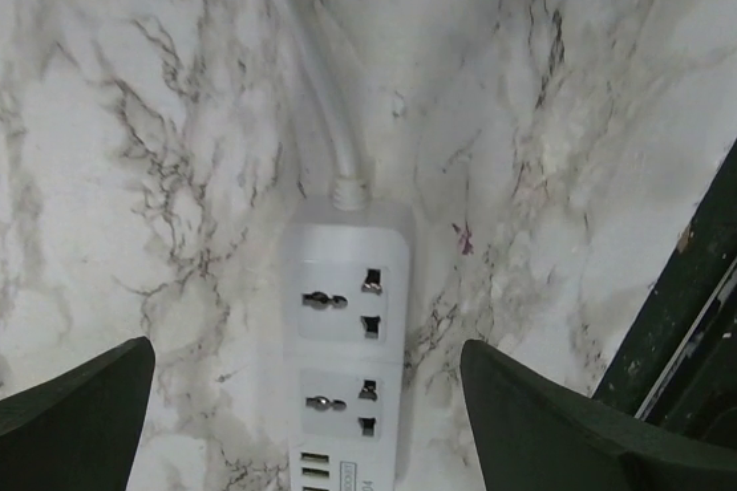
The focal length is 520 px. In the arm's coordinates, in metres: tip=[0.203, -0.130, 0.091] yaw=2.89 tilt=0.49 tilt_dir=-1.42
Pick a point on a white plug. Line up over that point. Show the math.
White plug: pixel (344, 259)
Where the gripper would land: (338, 283)
Gap right in the image ≈ 0.003 m
Gap up in the image ≈ 0.010 m
Image right, in the arm's axes = (cos(yaw), sin(yaw)) = (cos(2.89), sin(2.89)) = (-0.969, 0.249)
Image up, in the arm's axes = (-sin(yaw), cos(yaw)) = (-0.249, -0.969)
Move = gap right × image right + gap up × image up = 0.003 × (-0.969, 0.249) + 0.010 × (-0.249, -0.969) = (-0.005, -0.009) m
Target = tip + move = (0.203, -0.130) + (-0.005, -0.009) = (0.198, -0.139) m
Length of the move = √((-0.005)² + (-0.009)²) = 0.010 m
Already lined up (within 0.02 m)? 0.010 < 0.02, so yes
